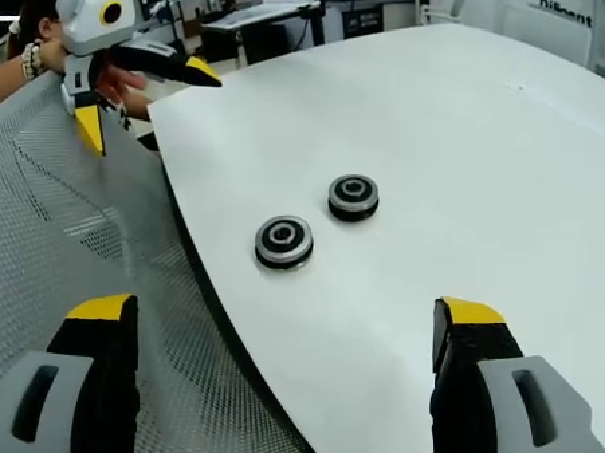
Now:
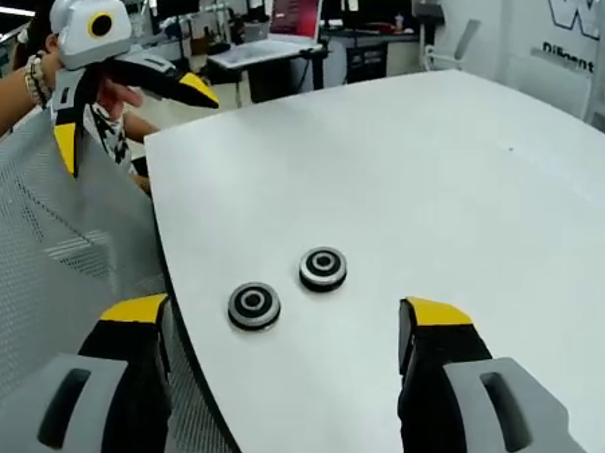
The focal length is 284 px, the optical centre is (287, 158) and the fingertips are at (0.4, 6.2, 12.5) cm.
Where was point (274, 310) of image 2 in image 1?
[306, 244]
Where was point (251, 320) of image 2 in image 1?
[282, 256]
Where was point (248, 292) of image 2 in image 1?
[277, 226]
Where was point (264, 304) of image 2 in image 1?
[295, 237]
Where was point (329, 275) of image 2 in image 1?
[360, 201]
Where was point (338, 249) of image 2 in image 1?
[368, 177]
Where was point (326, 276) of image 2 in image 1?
[357, 202]
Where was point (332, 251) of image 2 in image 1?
[361, 178]
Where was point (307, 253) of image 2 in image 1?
[336, 181]
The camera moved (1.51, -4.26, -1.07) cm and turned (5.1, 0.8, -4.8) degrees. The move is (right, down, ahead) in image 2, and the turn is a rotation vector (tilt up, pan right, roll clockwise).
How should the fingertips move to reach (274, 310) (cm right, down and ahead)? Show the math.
In image 1: (306, 244)
Lens distortion: too large to triangulate
Estimated depth ~ 20.3 cm
Right of the camera ~ -1.0 cm
Down from the camera ~ 12.2 cm
From the fingertips = (right, down, depth) - fingertips = (-1.0, 12.2, 20.3) - (0.4, 6.2, 12.5) = (-1.4, 6.0, 7.8) cm
If I closed now, would that point be between the fingertips? no
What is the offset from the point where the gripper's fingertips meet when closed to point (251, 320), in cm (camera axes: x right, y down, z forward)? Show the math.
In image 1: (282, 256)
Lens distortion: too large to triangulate
Estimated depth ~ 19.5 cm
Right of the camera ~ -2.8 cm
Down from the camera ~ 12.7 cm
From the fingertips = (right, down, depth) - fingertips = (-2.8, 12.7, 19.5) - (0.4, 6.2, 12.5) = (-3.2, 6.5, 7.0) cm
If I closed now, would that point be between the fingertips? no
